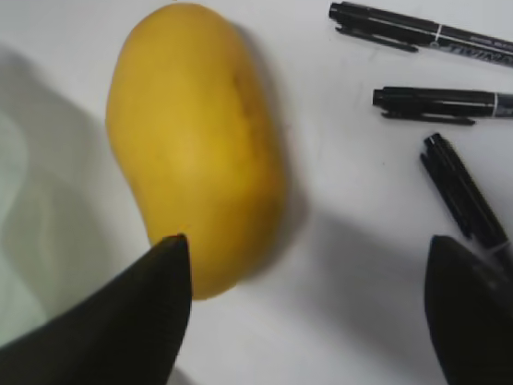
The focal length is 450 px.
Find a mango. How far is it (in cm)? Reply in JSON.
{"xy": [195, 136], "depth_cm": 16.3}
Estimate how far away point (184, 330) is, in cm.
11.6
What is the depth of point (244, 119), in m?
0.172
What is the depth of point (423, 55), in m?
0.202
